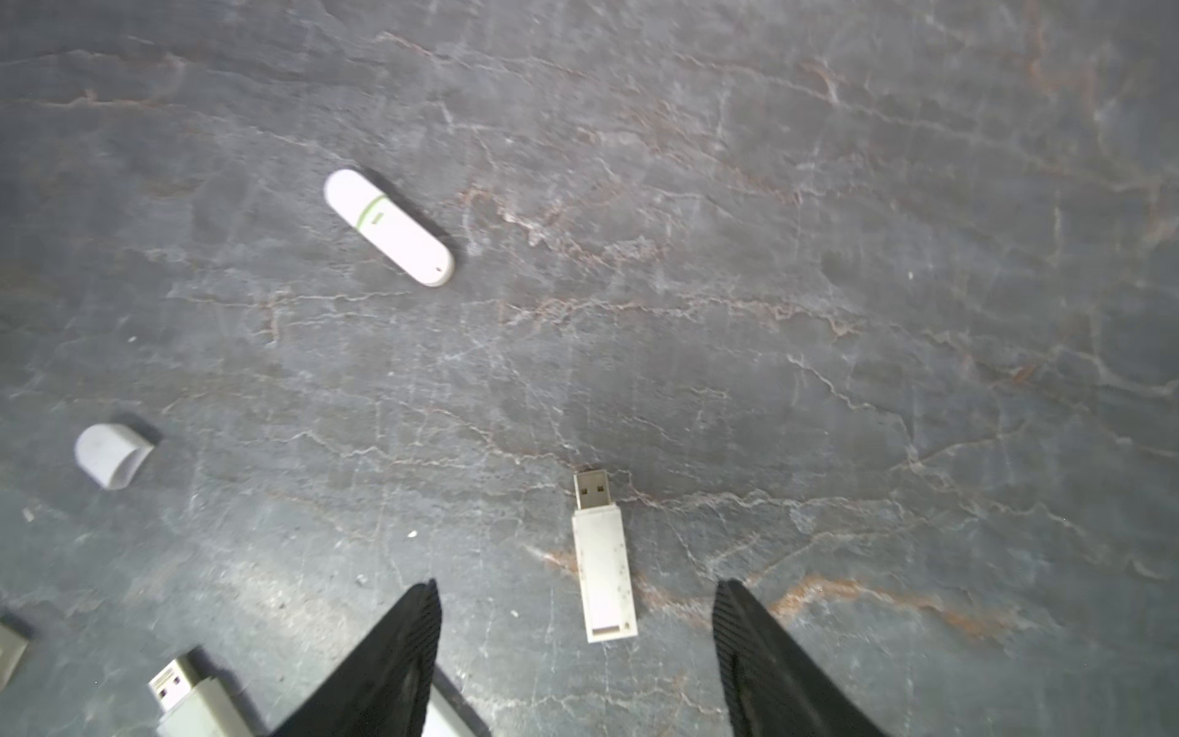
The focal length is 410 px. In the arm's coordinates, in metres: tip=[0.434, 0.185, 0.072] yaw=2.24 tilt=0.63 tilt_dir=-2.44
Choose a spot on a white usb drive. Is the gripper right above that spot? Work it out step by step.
White usb drive: pixel (603, 555)
Where the gripper would land: (583, 545)
Error right in the image ≈ 0.007 m
Error up in the image ≈ -0.003 m
Image right, in the arm's axes = (cos(yaw), sin(yaw)) = (cos(2.24), sin(2.24)) = (-0.620, 0.784)
Image up, in the arm's axes = (-sin(yaw), cos(yaw)) = (-0.784, -0.620)
Move = error right × image right + error up × image up = 0.007 × (-0.620, 0.784) + (-0.003) × (-0.784, -0.620) = (-0.002, 0.007) m
New position = tip + move = (0.434, 0.185) + (-0.002, 0.007) = (0.432, 0.192) m
Length of the move = √((-0.002)² + 0.007²) = 0.007 m
Lined up (within 0.02 m)? 0.007 < 0.02, so yes
